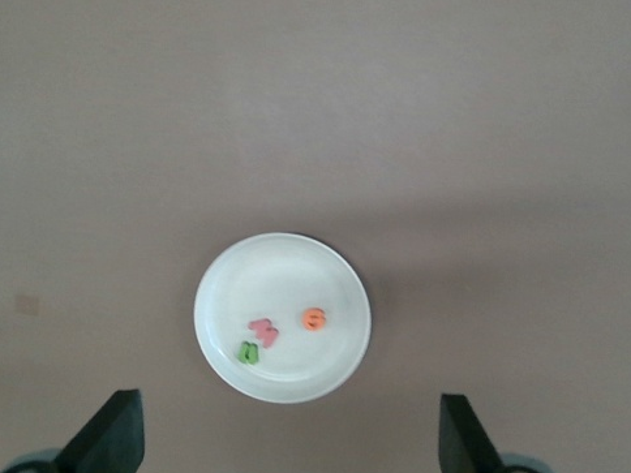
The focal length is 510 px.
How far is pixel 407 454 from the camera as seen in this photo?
24.09 inches

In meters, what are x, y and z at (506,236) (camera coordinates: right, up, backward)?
(0.213, 0.000, -0.556)

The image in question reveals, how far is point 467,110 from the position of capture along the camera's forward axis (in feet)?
1.759

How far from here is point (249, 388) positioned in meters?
0.591

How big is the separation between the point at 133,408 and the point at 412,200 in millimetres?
451

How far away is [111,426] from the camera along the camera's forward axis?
13.0 centimetres

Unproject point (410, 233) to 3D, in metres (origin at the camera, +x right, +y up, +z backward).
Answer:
(0.106, 0.003, -0.565)

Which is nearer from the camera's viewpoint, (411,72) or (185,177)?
(411,72)

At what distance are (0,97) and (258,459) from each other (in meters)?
0.525

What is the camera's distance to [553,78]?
52.3cm

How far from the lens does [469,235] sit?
56.0 cm

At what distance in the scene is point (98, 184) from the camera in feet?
1.920

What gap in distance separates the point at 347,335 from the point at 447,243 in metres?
0.155

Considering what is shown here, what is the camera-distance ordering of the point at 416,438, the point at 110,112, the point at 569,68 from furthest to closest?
the point at 416,438
the point at 110,112
the point at 569,68

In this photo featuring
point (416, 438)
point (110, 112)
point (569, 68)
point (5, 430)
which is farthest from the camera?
point (5, 430)

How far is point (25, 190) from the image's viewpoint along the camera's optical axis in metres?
0.594

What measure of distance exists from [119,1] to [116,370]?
1.407 feet

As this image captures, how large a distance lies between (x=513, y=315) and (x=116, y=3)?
22.19 inches

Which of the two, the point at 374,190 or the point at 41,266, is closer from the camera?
the point at 374,190

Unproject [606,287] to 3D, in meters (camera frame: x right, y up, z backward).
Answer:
(0.328, -0.057, -0.557)

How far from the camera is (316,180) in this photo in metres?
0.563

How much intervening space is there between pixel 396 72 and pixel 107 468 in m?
0.490

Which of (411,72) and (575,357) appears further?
(575,357)
